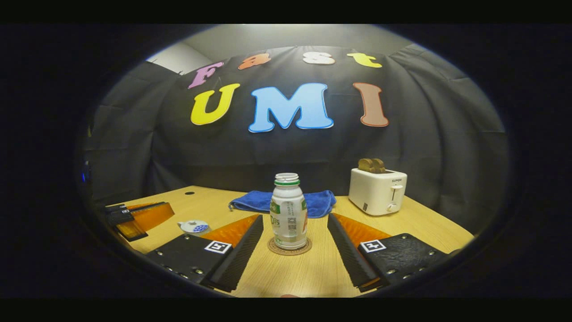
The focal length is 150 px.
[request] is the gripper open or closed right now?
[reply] the gripper is open, with its fingers either side of the bottle.
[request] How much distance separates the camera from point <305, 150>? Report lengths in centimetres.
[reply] 59.1 cm
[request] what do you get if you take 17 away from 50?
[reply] taking 17 away from 50 leaves 33.
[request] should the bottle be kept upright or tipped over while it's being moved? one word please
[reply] upright
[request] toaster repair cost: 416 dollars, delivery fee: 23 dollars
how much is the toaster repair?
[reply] 416 dollars
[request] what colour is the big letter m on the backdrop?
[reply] light blue
